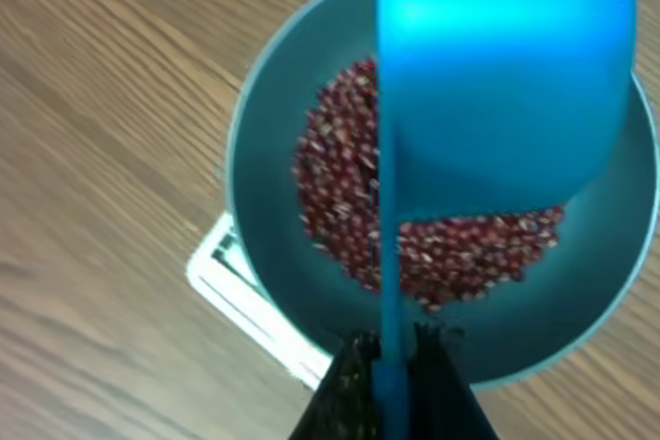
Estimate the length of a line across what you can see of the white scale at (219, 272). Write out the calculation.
Real size ≈ 9.6 cm
Edges: (202, 239), (305, 383)
Size in pixels = √((305 − 202)² + (383 − 239)²) = 177 px
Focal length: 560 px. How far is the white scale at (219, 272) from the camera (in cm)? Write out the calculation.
Depth = focal length × real size ÷ size in pixels = 560 × 9.6 ÷ 177 = 30.4 cm
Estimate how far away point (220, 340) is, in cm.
31.7
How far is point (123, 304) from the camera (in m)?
0.322
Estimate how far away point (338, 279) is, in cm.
26.0
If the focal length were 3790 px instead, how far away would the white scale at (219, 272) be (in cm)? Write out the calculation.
Depth = focal length × real size ÷ size in pixels = 3790 × 9.6 ÷ 177 = 205.6 cm
